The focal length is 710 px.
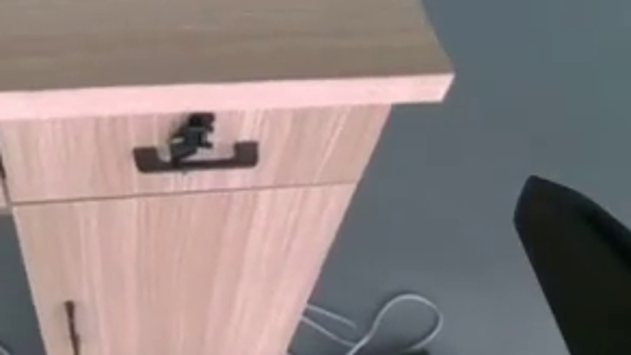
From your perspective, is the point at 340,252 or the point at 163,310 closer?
the point at 163,310

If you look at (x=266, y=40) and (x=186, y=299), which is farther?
(x=186, y=299)

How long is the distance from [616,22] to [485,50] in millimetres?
434

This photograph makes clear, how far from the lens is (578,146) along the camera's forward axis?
5.805 feet

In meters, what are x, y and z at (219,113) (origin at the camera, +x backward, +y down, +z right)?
(-0.565, -0.051, -0.078)

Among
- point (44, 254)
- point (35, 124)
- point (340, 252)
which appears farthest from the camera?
point (340, 252)

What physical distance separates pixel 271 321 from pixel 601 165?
3.652ft

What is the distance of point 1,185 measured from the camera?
57.2 cm

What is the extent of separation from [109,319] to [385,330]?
657mm

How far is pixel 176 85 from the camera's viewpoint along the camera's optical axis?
20.47 inches

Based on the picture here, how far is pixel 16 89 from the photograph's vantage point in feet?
1.59

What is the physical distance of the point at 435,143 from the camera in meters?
1.67

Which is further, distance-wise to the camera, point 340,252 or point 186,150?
point 340,252

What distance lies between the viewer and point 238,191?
65.9 centimetres

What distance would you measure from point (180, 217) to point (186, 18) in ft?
0.64

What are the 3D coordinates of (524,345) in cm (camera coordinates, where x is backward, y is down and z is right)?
(-137.7, 31.5, 37.8)

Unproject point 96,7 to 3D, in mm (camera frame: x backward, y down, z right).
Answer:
(-557, -137, -177)

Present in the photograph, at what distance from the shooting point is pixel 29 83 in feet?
1.61

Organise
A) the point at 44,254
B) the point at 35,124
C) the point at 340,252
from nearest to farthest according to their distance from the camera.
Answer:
the point at 35,124 < the point at 44,254 < the point at 340,252

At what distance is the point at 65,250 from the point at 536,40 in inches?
63.62

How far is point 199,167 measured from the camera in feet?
1.94

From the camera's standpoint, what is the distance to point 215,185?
643 millimetres

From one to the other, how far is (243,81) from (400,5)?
17.4 cm
